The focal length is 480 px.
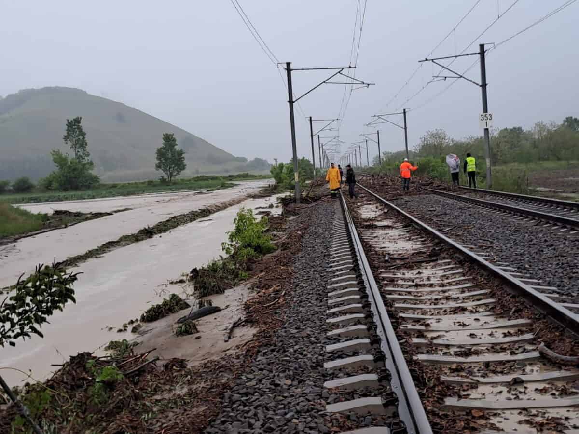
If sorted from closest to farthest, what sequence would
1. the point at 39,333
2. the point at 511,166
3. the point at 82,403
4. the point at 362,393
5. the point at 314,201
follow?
the point at 39,333 < the point at 362,393 < the point at 82,403 < the point at 314,201 < the point at 511,166

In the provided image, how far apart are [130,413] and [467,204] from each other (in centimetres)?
1538

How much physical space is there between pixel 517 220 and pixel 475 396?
9.86 m

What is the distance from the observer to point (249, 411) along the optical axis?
3635 mm

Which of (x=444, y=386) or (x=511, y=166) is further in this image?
(x=511, y=166)

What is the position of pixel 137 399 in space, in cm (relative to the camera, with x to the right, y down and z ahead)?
(-137, 165, 433)

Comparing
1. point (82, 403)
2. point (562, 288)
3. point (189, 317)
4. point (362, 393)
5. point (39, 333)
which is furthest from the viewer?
point (189, 317)

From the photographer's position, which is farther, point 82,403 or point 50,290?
point 82,403

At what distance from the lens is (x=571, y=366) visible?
3.76 m

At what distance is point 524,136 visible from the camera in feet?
205

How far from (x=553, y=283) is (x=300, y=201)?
2117cm

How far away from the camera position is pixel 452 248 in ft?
28.8

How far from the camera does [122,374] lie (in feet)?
15.3

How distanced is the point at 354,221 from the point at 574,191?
517 inches

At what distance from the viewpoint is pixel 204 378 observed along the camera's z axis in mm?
4664

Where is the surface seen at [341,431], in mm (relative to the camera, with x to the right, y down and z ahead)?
(346, 1419, 3156)

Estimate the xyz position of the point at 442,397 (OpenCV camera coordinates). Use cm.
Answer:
(111, 131, 347)

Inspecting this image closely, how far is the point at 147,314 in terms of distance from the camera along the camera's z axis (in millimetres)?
8117

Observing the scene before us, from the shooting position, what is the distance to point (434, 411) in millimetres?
3279

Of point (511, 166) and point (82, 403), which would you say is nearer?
point (82, 403)

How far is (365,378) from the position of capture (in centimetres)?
381

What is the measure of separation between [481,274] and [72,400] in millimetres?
5426

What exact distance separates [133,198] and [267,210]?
29.7 meters
